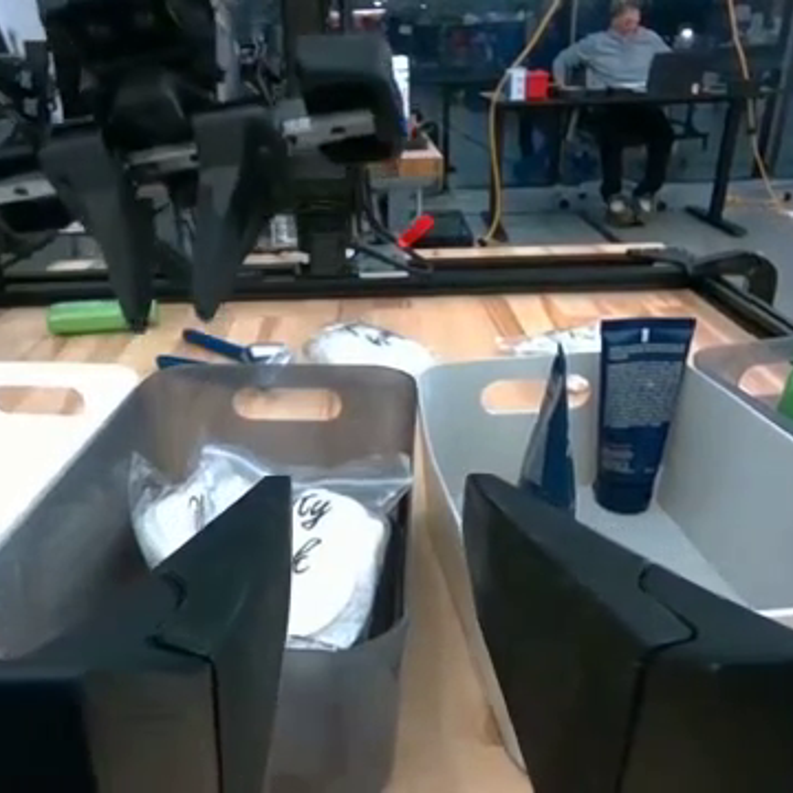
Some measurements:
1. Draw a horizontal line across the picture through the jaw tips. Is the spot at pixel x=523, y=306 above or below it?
Above.
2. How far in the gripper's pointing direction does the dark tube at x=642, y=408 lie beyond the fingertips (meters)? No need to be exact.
0.23 meters.
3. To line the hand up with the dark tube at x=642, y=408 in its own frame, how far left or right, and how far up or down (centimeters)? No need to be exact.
15 centimeters to the right, then 8 centimeters down.
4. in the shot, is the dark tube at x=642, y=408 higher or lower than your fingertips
Higher.
